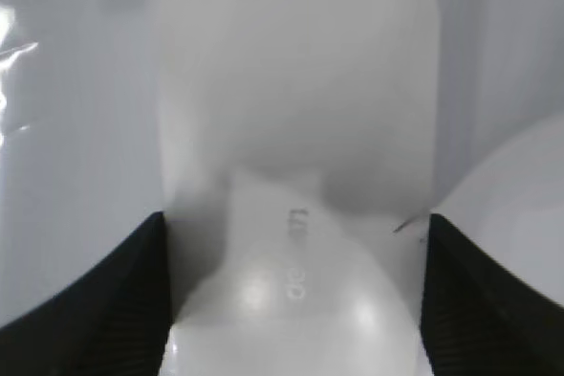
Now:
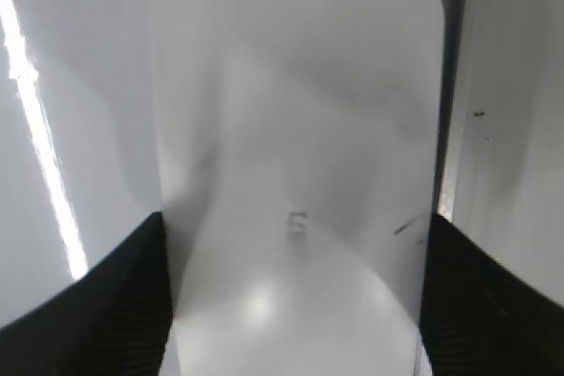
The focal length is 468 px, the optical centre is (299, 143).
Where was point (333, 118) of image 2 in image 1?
out of view
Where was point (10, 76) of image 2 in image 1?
out of view
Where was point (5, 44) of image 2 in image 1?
out of view
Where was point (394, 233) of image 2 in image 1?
moved
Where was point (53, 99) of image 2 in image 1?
out of view
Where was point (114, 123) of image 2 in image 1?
out of view
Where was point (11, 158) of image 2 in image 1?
out of view
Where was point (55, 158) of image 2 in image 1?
out of view
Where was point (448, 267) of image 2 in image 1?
on the gripper
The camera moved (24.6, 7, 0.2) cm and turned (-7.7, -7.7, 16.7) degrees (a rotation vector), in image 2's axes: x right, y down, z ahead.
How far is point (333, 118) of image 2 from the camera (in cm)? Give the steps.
Same point in image 1: out of view, so can't triangulate
Depth ≈ 9.7 cm
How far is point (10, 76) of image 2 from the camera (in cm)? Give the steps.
Same point in image 1: out of view, so can't triangulate
Depth ≈ 14.6 cm
